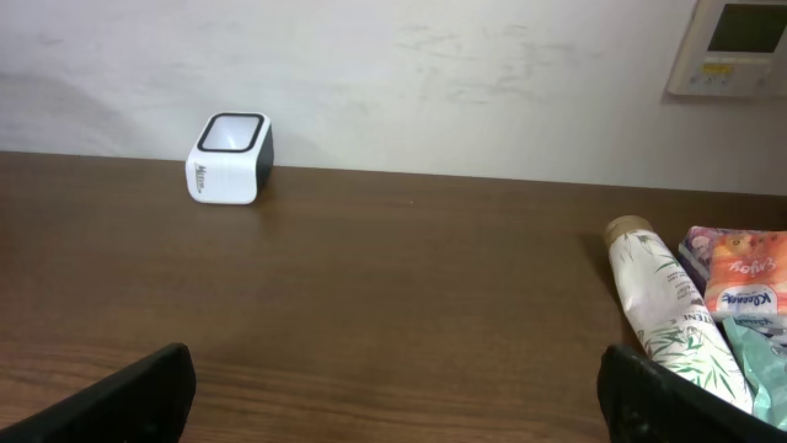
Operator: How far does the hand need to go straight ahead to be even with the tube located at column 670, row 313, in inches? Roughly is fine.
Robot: 7 inches.
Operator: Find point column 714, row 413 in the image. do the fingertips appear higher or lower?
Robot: Higher.
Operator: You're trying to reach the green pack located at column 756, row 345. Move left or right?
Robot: Right.
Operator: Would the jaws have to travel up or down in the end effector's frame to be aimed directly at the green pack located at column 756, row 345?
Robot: Down.
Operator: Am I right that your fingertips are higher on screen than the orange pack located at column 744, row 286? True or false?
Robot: False.
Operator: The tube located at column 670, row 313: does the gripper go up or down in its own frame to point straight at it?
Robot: Down.
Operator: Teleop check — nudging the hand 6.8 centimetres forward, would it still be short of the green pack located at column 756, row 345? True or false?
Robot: True.
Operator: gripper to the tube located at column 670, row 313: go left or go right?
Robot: Right.
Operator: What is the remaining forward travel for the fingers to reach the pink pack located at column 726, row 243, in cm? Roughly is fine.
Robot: 24 centimetres.
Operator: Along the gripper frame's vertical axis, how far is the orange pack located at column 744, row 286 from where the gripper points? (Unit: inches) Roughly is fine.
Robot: Down: 4 inches.
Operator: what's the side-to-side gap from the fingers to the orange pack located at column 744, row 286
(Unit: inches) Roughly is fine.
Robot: Right: 11 inches.
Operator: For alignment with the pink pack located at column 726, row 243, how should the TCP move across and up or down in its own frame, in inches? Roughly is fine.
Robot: Right: 12 inches, then down: 4 inches.
